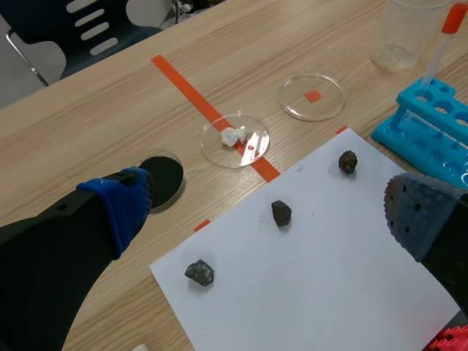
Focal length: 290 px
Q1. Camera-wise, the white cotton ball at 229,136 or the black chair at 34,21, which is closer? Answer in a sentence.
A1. Of the two, the white cotton ball at 229,136 and the black chair at 34,21, the one nearest the camera is the white cotton ball.

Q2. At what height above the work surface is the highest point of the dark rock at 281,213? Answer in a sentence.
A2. The top of the dark rock at 281,213 is 0.019 meters above the work surface.

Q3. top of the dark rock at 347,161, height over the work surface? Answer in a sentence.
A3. Measured up from the work surface, the highest point of the dark rock at 347,161 is at 0.022 meters.

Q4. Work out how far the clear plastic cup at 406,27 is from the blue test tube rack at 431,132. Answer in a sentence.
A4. The 3D distance between the clear plastic cup at 406,27 and the blue test tube rack at 431,132 comes to 0.144 meters.

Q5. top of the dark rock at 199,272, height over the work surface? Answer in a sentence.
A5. The top of the dark rock at 199,272 is 0.023 meters above the work surface.

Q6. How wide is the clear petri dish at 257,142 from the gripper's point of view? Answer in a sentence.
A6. A gripper closing on the clear petri dish at 257,142 needs an opening of about 0.089 meters.

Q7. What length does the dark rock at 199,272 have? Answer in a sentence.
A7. At full length, the dark rock at 199,272 measures close to 0.028 meters.

